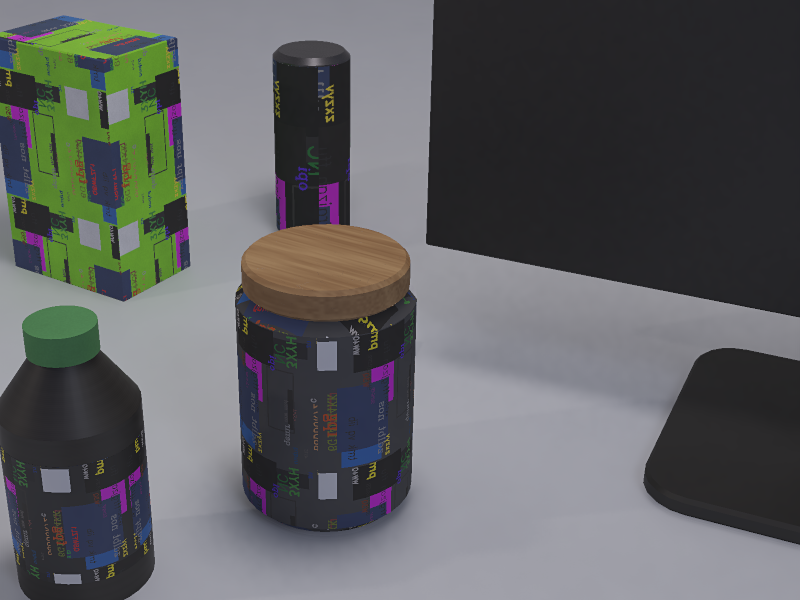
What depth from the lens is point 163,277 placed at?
83.6cm

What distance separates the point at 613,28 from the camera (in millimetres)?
613

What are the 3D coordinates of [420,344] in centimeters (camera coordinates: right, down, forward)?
(1.2, 2.7, 76.6)

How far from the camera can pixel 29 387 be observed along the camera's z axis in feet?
1.674

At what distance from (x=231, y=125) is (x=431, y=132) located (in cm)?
48.5

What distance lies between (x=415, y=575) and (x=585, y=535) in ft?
0.285

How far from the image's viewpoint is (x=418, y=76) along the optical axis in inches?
50.22

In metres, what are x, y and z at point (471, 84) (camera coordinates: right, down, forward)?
(0.037, -0.112, 0.656)

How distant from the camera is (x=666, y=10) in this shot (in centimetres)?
60.0

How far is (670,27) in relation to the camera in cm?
60.2

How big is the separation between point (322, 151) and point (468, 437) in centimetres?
27.4

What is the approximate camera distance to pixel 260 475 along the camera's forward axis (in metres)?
0.591

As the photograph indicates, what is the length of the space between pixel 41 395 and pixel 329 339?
121mm

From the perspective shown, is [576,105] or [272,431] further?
[576,105]

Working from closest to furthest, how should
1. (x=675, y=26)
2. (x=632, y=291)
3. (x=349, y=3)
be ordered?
(x=675, y=26), (x=632, y=291), (x=349, y=3)

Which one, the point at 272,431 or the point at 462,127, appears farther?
the point at 462,127

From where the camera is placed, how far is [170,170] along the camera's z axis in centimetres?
81.5

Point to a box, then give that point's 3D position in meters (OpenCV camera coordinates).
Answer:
(94, 154), at (-0.187, -0.089, 0.771)

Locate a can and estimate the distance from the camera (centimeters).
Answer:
(312, 133), 85.8 centimeters
